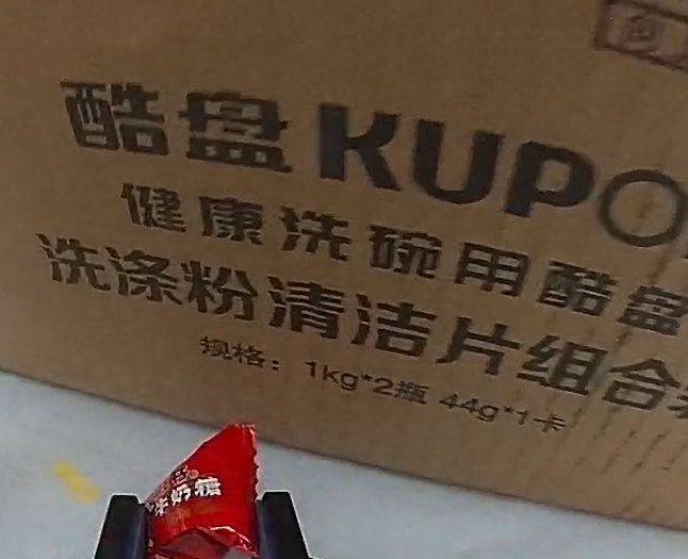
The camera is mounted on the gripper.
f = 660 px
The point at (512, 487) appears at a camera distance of 13.5 cm.
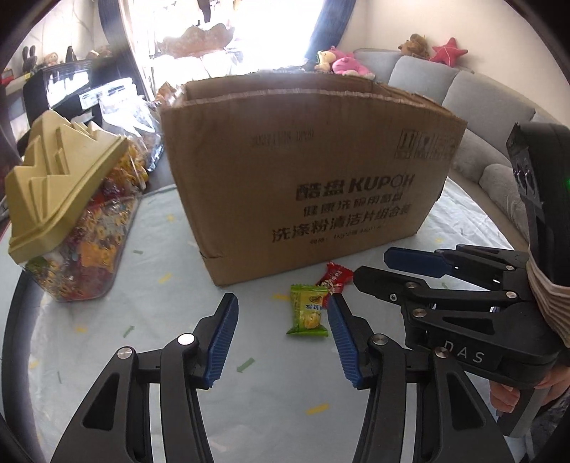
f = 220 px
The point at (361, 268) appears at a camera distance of 13.9 cm.
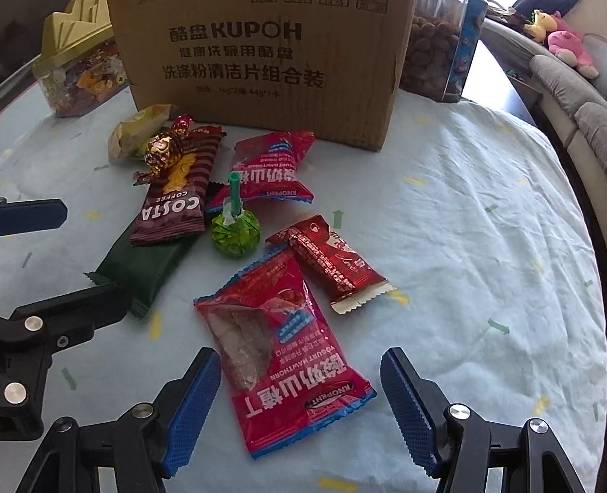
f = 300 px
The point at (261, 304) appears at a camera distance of 12.3 cm.
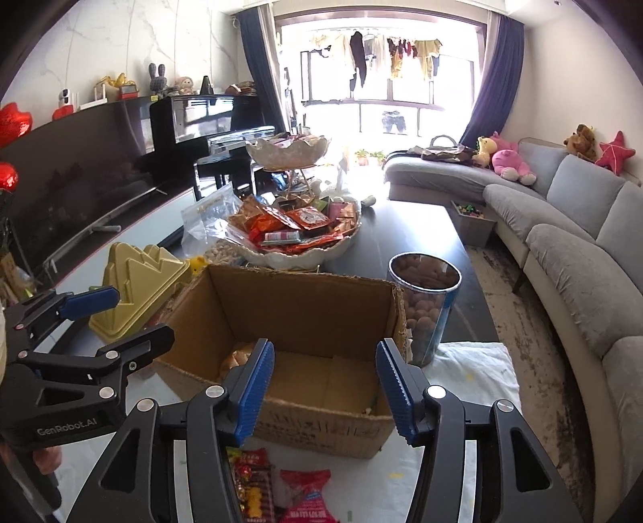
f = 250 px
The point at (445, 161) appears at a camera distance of 161.4 cm.
